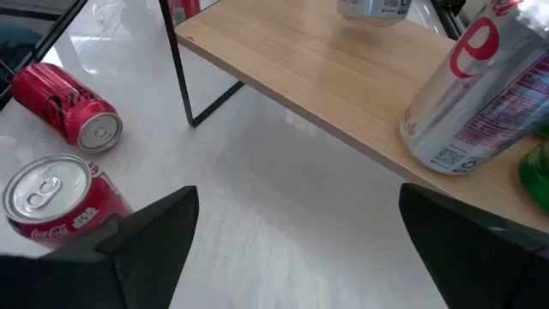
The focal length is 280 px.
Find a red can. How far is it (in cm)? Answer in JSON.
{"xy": [48, 91], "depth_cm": 31.0}
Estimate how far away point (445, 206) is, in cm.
8.8
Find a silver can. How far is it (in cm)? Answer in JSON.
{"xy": [382, 13], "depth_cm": 26.0}
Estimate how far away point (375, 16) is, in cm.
26.3
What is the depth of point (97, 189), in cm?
20.6
